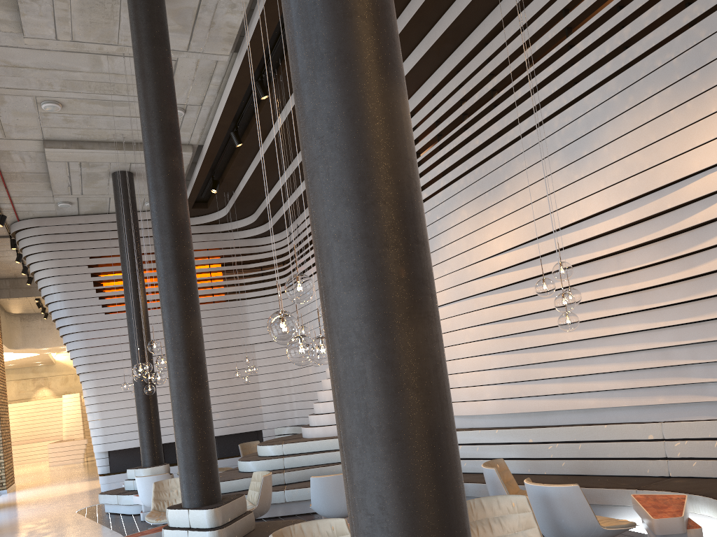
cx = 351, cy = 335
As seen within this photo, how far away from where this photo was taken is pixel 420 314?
1.86 meters

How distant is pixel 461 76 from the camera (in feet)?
24.0

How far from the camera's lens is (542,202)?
6.12m

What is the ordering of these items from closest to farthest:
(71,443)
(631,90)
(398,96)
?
(398,96)
(631,90)
(71,443)

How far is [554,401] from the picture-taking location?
672cm

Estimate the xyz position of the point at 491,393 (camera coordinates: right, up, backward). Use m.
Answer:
(1.66, -0.69, -7.35)

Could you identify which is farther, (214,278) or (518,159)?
(214,278)

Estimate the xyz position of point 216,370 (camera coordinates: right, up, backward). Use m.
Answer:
(-3.07, -0.80, -14.08)

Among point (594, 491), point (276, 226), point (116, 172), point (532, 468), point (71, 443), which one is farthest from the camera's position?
point (71, 443)

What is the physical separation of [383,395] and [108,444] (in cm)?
1333

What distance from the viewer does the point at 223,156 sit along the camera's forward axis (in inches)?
444

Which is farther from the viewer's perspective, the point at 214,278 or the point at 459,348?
the point at 214,278

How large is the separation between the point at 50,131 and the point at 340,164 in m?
9.33

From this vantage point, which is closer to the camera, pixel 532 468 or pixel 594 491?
pixel 594 491

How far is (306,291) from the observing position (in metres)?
3.37

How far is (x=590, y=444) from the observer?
647 centimetres

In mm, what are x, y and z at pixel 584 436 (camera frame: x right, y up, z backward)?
(2459, -1072, -6516)

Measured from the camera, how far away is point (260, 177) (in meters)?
11.7

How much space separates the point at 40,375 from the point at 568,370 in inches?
1227

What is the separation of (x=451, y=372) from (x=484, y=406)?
2.24 feet

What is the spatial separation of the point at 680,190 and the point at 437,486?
4056 millimetres

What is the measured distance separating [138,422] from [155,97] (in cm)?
634

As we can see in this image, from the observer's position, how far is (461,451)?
7.71 metres
